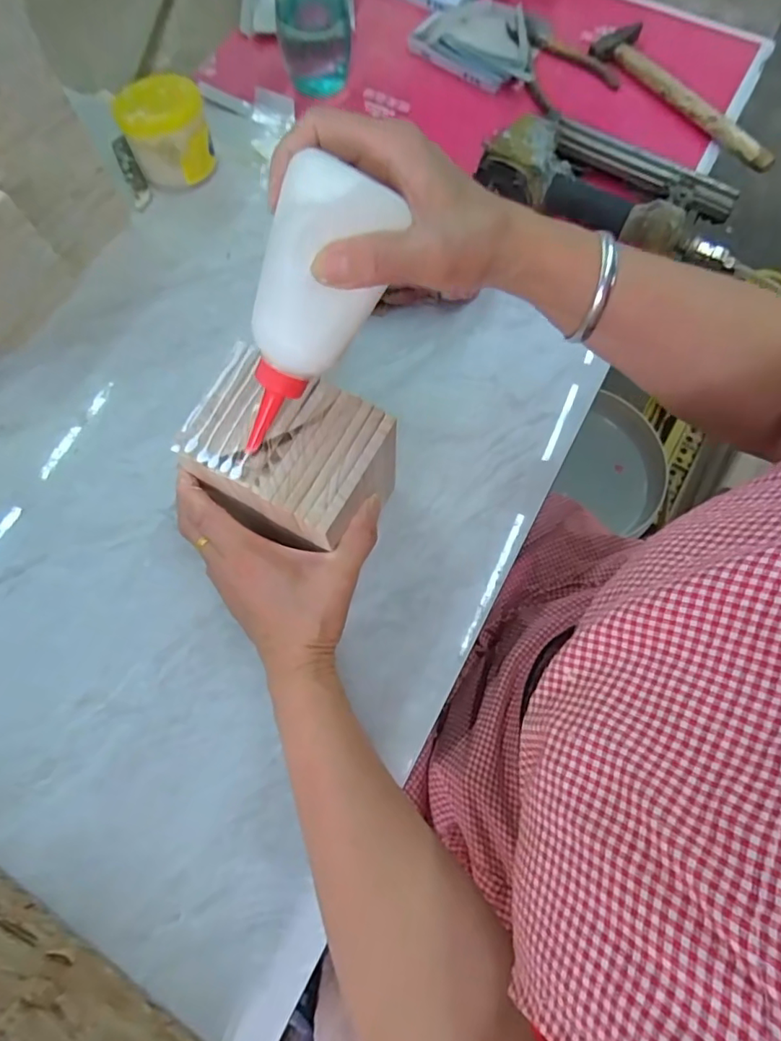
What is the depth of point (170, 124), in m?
0.483
